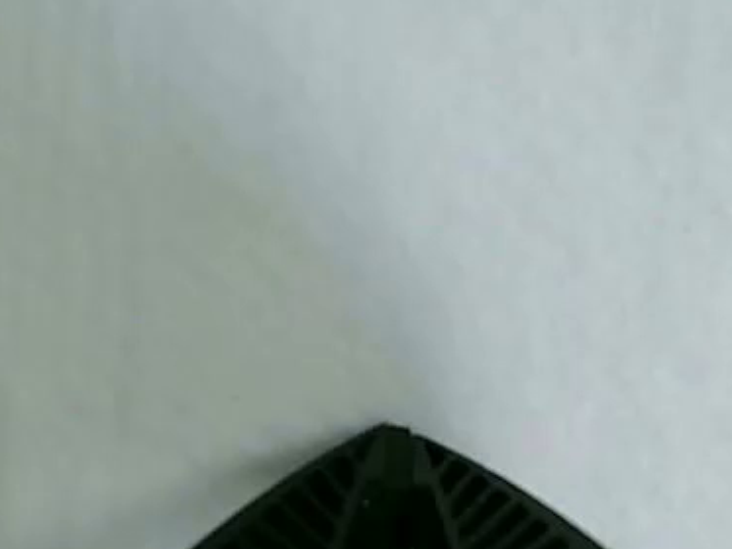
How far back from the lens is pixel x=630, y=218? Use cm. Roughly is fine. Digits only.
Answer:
12
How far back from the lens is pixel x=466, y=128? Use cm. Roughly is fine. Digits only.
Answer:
12
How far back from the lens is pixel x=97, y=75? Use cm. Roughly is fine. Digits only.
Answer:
12
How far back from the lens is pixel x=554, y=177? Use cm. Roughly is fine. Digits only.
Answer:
12
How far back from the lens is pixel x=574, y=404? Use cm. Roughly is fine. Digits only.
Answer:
12
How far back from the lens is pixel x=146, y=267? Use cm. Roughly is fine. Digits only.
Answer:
13
